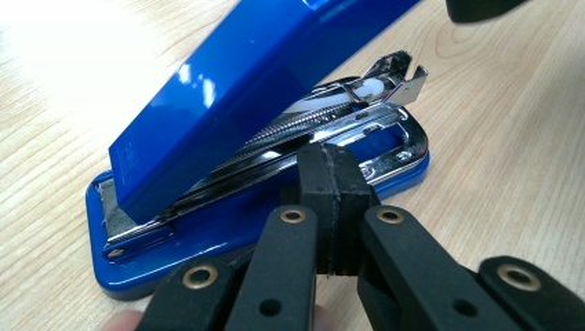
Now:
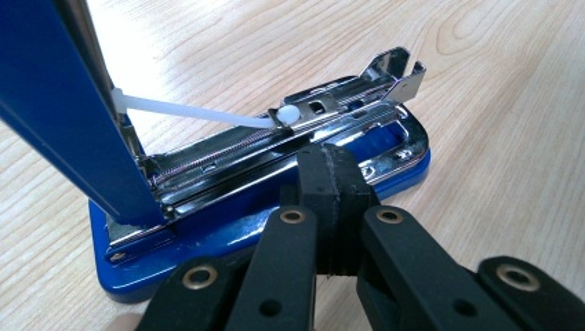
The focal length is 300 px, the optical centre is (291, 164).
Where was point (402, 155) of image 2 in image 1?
[402, 156]
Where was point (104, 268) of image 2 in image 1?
[101, 264]
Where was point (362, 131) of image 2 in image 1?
[363, 133]
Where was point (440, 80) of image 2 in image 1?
[439, 83]
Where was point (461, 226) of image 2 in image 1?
[459, 228]
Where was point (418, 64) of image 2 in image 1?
[420, 68]
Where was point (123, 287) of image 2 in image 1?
[119, 284]
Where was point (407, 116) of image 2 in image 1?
[407, 118]
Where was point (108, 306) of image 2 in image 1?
[104, 303]
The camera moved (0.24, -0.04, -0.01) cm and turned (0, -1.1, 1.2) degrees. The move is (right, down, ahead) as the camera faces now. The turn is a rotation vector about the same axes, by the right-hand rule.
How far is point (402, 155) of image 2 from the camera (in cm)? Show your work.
Same point in image 1: (402, 156)
Lens distortion: small
Corrected for the turn = (402, 156) rotated by (0, 1.1, -1.2) degrees = (408, 154)
Parallax in x = 408 - 402 = 6 px, too small to triangulate
Depth ≈ 11.2 cm
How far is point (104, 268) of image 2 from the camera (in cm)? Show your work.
Same point in image 1: (101, 264)
Lens distortion: small
Corrected for the turn = (101, 264) rotated by (0, 1.1, -1.2) degrees = (111, 267)
Parallax in x = 111 - 104 = 7 px, too small to triangulate
Depth ≈ 9.4 cm
